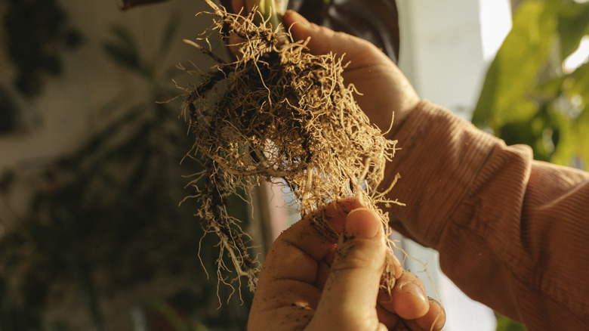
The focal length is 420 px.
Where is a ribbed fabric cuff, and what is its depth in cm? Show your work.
Position in the image: (435, 169)
Opposite edges: (414, 239), (450, 112)
Size in the image = sqrt((450 - 414)^2 + (239 - 112)^2) = 132 px
Physical size: about 8.0 cm
Depth = focal length * physical size / size in the image = 420 * 8.0 / 132 = 25.5 cm
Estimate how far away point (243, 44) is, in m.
0.21
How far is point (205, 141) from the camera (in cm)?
22.1
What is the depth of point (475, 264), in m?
0.28
